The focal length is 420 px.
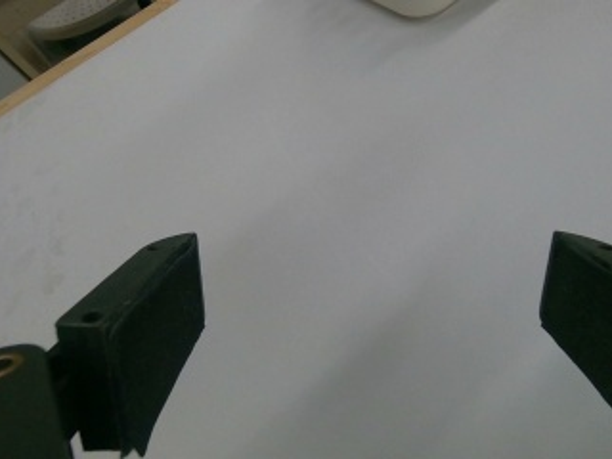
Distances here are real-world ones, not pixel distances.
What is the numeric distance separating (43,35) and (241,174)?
1677 millimetres

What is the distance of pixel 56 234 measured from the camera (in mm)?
245

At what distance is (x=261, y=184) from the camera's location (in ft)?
0.719

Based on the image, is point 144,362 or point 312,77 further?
point 312,77

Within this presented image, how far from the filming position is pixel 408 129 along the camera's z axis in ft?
0.686

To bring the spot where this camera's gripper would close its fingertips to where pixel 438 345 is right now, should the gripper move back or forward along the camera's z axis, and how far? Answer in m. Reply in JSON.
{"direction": "forward", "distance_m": 0.041}

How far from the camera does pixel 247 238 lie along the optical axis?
20.4cm

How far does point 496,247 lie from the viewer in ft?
0.542

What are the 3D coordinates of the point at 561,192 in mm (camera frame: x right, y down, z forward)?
(108, -16, 169)

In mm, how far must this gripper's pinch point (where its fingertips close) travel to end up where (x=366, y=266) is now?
67

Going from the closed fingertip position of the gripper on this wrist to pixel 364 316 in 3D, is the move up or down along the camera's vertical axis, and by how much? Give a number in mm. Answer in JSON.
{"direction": "down", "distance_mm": 28}

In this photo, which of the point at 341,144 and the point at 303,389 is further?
the point at 341,144

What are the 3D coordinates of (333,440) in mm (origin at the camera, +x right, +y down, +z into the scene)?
(10, 76, 148)

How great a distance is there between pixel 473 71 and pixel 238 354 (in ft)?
0.605

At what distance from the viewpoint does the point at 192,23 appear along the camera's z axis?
0.321 m

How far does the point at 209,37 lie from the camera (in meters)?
0.305

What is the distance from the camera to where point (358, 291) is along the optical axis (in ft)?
0.569

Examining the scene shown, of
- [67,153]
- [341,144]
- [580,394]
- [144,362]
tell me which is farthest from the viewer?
[67,153]

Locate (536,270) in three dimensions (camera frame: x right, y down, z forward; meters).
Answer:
(0.089, 0.016, 0.156)

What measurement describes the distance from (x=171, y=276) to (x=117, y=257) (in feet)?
0.513

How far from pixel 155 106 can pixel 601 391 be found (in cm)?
28.1

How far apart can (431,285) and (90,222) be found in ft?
0.624

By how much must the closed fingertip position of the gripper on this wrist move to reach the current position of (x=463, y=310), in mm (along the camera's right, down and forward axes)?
(45, 24, 44)

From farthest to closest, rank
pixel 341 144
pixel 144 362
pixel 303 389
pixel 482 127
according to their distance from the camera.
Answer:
pixel 341 144 > pixel 482 127 > pixel 303 389 > pixel 144 362

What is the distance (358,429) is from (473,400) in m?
0.042

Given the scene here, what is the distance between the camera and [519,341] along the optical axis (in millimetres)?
146

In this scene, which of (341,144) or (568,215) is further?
(341,144)
